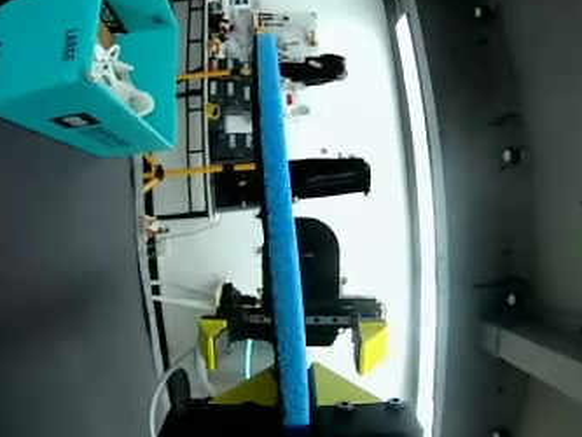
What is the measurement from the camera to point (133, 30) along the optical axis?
66.5 cm

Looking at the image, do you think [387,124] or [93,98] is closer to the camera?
[93,98]

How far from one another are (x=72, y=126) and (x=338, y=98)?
3.171 m

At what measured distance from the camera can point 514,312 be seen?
112.49 inches

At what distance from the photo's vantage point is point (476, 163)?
3.061m

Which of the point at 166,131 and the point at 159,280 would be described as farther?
the point at 159,280

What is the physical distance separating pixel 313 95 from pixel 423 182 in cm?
128.7

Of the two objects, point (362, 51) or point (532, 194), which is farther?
point (362, 51)

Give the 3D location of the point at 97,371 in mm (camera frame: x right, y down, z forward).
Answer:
(-344, 267, 547)

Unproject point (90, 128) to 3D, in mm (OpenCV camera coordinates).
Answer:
(-284, -127, 455)

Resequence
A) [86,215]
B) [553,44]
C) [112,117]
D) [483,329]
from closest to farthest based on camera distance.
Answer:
[112,117], [86,215], [553,44], [483,329]

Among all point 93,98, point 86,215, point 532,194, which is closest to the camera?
point 93,98

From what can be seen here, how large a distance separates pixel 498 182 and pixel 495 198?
0.156 metres

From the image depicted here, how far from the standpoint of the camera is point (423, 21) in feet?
10.059

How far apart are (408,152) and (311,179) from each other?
1.468 meters

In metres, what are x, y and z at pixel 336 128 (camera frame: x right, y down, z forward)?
(0.416, -0.832, 3.327)

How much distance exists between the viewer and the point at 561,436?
6.696 feet

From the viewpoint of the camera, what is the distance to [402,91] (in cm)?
338.3

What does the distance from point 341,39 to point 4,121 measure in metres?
3.583

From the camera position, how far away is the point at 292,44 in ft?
10.878

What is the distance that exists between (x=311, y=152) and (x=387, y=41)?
1512 mm

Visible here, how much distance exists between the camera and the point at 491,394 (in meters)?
3.017

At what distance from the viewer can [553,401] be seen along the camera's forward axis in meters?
2.247
